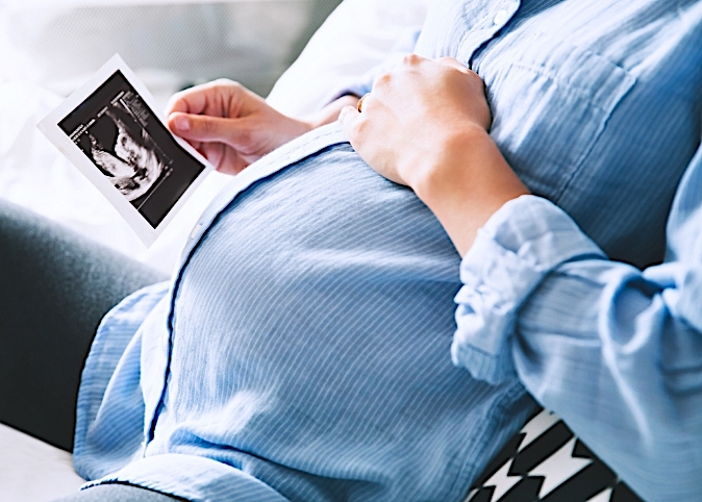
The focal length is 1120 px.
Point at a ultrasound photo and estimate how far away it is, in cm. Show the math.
Pixel: (131, 147)
Edges: (88, 97), (175, 203)
Apparent size = √((175 − 88)² + (203 − 97)²) = 137 px
Physical size ≈ 9.5 cm
Depth = focal length × physical size ÷ apparent size = 1120 × 9.5 ÷ 137 = 77.7 cm
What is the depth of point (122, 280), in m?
0.808
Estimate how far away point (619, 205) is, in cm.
60.1
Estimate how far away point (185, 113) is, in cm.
81.2
